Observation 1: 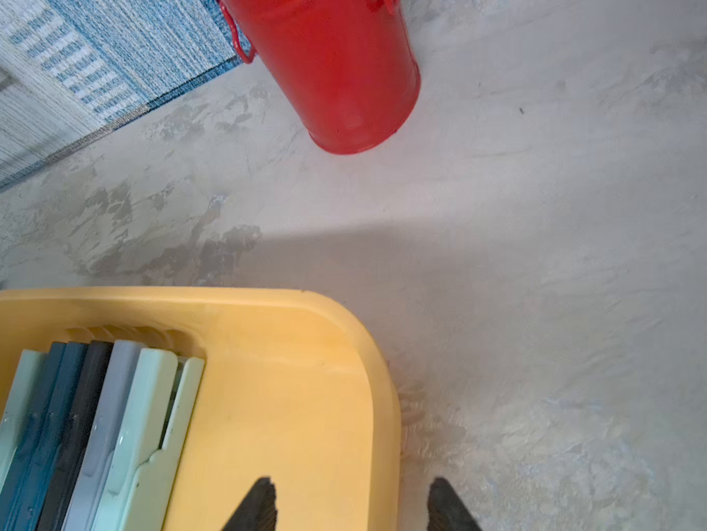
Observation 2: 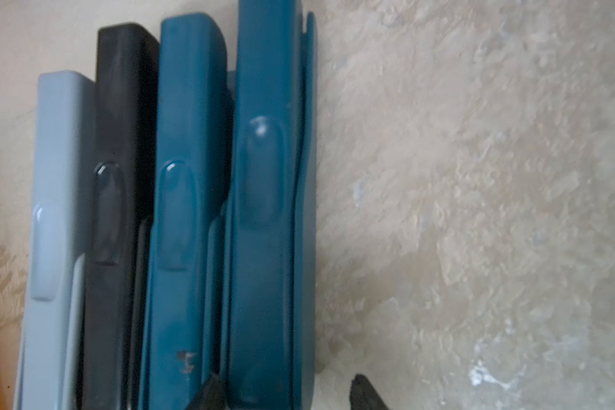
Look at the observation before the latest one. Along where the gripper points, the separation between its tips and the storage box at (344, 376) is 0.109 m.
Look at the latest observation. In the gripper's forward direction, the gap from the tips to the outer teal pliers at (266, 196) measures 0.027 m.
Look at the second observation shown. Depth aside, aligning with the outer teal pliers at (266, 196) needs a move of 0.007 m to the left and 0.054 m up.
